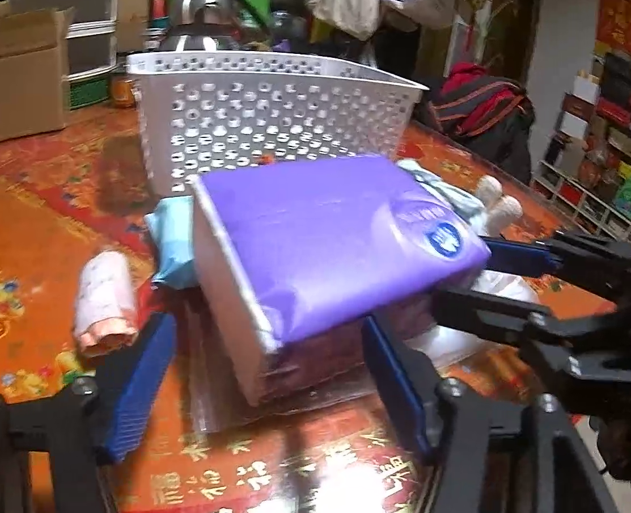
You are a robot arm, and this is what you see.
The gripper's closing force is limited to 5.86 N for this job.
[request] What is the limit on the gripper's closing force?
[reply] The closing force is limited to 5.86 N.
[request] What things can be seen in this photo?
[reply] Tissue pack, plastic basket, pink roll, cardboard box, backpack, gripper fingers
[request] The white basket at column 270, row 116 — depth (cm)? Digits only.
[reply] 27.2
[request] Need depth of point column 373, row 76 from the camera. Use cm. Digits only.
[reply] 40.5
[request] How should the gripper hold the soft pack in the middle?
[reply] Grip it gently by its sides so the soft wrapper and its contents aren't crushed.
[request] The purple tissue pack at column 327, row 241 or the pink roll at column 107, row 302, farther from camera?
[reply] pink roll
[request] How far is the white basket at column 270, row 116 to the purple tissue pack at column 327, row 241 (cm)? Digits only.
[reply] 18.2
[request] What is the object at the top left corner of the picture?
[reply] It is a brown cardboard box.
